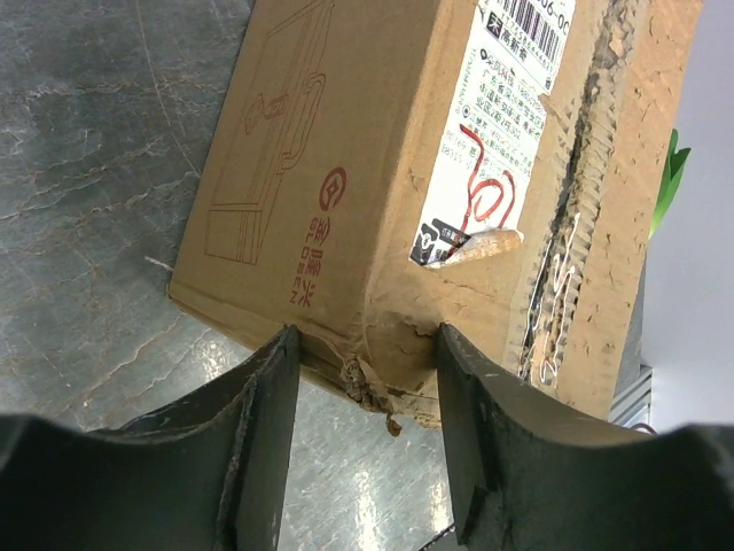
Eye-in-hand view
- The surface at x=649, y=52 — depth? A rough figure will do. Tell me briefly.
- Close to 22 cm.
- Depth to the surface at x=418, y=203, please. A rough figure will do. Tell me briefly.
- Close to 13 cm.
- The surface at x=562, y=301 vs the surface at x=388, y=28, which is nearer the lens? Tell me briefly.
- Closer: the surface at x=388, y=28
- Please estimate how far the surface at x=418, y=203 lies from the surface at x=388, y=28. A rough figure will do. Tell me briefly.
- Looks like 6 cm.
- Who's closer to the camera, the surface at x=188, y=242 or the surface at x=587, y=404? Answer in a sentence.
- Pretty sure it's the surface at x=587, y=404.
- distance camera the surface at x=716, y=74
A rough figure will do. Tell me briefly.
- 66 cm from the camera.
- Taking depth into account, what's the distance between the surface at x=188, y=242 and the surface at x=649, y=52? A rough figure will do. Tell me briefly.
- Just about 26 cm.
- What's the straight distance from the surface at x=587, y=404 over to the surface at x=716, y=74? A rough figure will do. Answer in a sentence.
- I'd say 70 cm.
